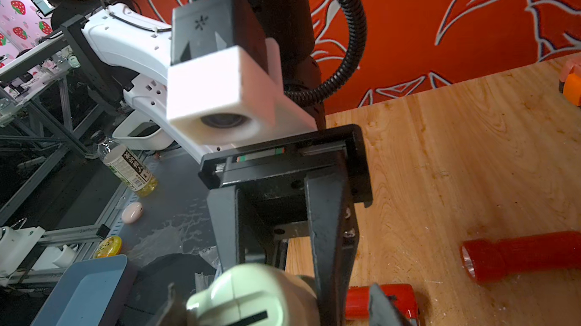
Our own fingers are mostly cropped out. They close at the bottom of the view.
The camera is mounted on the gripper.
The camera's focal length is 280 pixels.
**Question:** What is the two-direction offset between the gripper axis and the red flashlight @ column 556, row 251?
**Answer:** 0.313 meters to the right, 0.150 meters down

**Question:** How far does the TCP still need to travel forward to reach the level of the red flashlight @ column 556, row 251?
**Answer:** 0.176 meters

